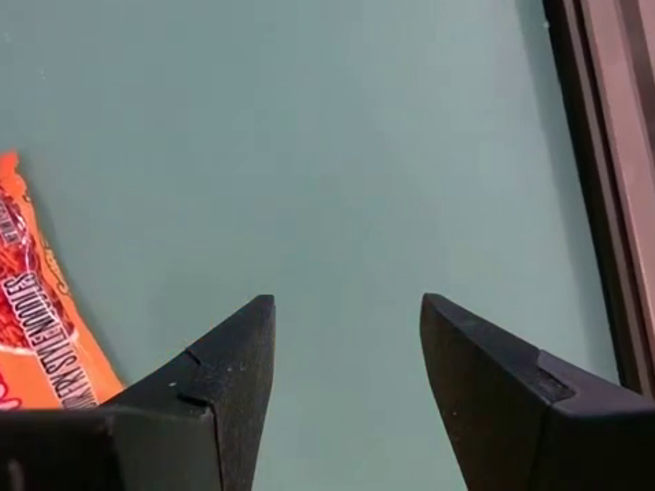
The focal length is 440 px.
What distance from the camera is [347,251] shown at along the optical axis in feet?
0.863

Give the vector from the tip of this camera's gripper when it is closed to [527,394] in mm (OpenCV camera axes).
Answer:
(22, 3, -42)

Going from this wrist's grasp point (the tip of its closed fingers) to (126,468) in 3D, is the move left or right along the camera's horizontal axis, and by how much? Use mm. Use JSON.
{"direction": "left", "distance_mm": 25}

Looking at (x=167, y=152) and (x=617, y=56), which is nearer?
(x=167, y=152)

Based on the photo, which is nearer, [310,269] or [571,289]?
[310,269]

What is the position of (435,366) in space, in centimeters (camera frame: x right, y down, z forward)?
(2.5, 2.7, 10.1)

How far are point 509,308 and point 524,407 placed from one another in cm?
23.9

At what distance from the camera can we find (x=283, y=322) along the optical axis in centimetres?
25.2

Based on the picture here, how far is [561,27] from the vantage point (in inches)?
11.73

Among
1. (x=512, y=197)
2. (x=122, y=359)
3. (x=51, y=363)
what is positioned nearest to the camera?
(x=51, y=363)

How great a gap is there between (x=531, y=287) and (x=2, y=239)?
0.298 m

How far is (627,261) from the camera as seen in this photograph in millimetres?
300

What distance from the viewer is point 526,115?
0.298 meters

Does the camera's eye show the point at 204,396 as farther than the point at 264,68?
No

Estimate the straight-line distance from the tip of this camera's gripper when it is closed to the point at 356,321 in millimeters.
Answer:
156

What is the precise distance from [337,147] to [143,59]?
11.6 centimetres

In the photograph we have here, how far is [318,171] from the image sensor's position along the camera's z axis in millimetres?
260

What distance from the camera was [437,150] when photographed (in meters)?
0.280

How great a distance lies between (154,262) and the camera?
23.6 centimetres

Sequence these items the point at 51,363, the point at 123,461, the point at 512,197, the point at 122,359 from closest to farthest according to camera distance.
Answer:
the point at 123,461, the point at 51,363, the point at 122,359, the point at 512,197

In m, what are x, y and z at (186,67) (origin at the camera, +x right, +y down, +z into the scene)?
(-0.078, -0.098, 0.243)

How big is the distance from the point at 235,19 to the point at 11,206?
0.152m

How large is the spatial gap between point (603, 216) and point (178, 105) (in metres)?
0.277

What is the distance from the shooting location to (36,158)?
22.3 centimetres

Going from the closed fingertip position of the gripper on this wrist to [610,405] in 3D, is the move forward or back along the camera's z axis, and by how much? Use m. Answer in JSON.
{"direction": "back", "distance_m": 0.048}

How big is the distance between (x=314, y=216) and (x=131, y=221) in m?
0.099

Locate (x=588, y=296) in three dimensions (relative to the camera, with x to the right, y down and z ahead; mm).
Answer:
(178, 35, 306)
